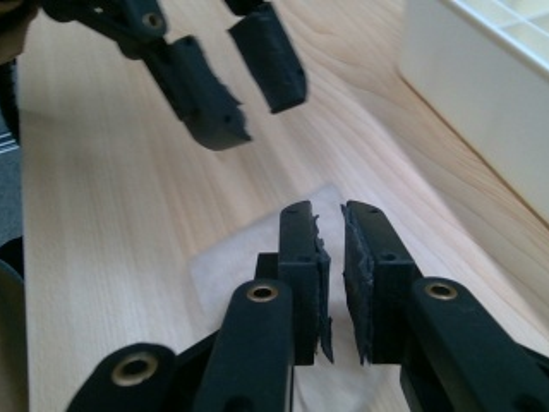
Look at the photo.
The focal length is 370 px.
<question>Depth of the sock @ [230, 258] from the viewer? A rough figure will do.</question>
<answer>21 centimetres</answer>
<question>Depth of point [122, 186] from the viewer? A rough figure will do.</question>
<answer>24 centimetres</answer>
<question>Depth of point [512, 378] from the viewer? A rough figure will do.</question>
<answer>4 centimetres</answer>
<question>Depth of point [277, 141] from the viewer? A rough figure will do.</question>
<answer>25 centimetres</answer>
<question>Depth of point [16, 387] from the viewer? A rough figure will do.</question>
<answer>19 centimetres</answer>
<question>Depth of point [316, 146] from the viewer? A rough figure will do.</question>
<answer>25 centimetres</answer>
